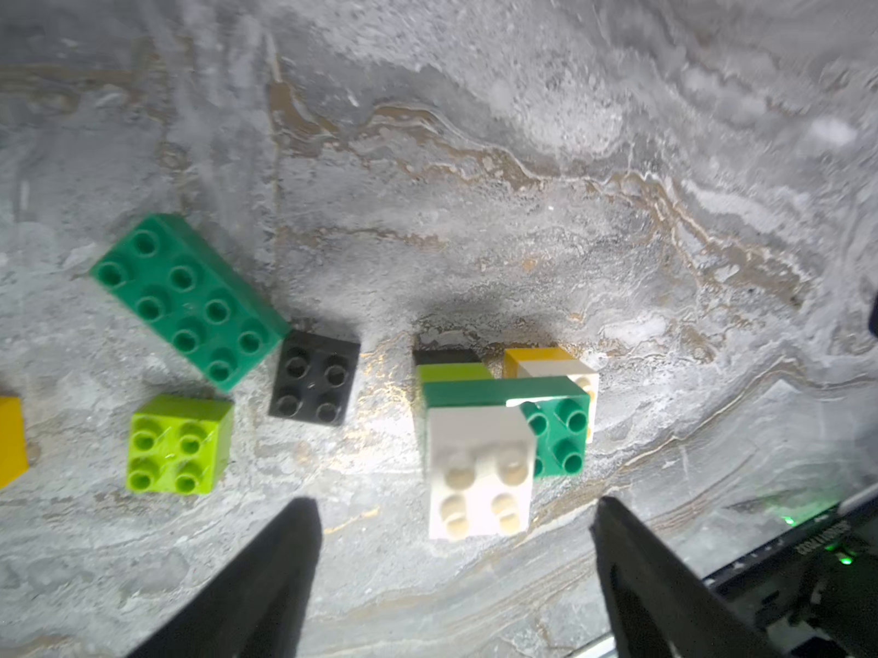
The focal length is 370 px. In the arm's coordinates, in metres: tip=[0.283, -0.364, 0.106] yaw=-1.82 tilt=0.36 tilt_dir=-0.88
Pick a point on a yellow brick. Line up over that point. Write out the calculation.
Yellow brick: at (517, 355)
Spot straight below the gripper: (447, 489)
Gap right in the image ≈ 0.049 m
Gap up in the image ≈ 0.015 m
Image right, in the arm's axes = (cos(yaw), sin(yaw)) = (cos(-1.82), sin(-1.82)) = (-0.247, -0.969)
Image up, in the arm's axes = (-sin(yaw), cos(yaw)) = (0.969, -0.247)
Move = gap right × image right + gap up × image up = 0.049 × (-0.247, -0.969) + 0.015 × (0.969, -0.247) = (0.002, -0.051) m
Goal = tip + move = (0.283, -0.364) + (0.002, -0.051) = (0.285, -0.415) m
Length of the move = √(0.002² + (-0.051)²) = 0.051 m
Lined up to begin with (within 0.02 m)? 0.051 ≥ 0.02, so no
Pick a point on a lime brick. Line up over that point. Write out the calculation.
Lime brick: at (181, 428)
Spot straight below the gripper: (447, 489)
Gap right in the image ≈ -0.098 m
Gap up in the image ≈ -0.002 m
Image right, in the arm's axes = (cos(yaw), sin(yaw)) = (cos(-1.82), sin(-1.82)) = (-0.247, -0.969)
Image up, in the arm's axes = (-sin(yaw), cos(yaw)) = (0.969, -0.247)
Move = gap right × image right + gap up × image up = -0.098 × (-0.247, -0.969) + (-0.002) × (0.969, -0.247) = (0.022, 0.095) m
Goal = tip + move = (0.283, -0.364) + (0.022, 0.095) = (0.305, -0.269) m
Length of the move = √(0.022² + 0.095²) = 0.098 m
Lined up to begin with (within 0.02 m)? 0.098 ≥ 0.02, so no
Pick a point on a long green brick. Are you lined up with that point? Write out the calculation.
Long green brick: at (163, 270)
Spot straight below the gripper: (447, 489)
Gap right in the image ≈ -0.095 m
Gap up in the image ≈ 0.058 m
Image right, in the arm's axes = (cos(yaw), sin(yaw)) = (cos(-1.82), sin(-1.82)) = (-0.247, -0.969)
Image up, in the arm's axes = (-sin(yaw), cos(yaw)) = (0.969, -0.247)
Move = gap right × image right + gap up × image up = -0.095 × (-0.247, -0.969) + 0.058 × (0.969, -0.247) = (0.080, 0.078) m
Goal = tip + move = (0.283, -0.364) + (0.080, 0.078) = (0.363, -0.286) m
Length of the move = √(0.080² + 0.078²) = 0.112 m
Lined up (within 0.02 m)? 0.112 ≥ 0.02, so no
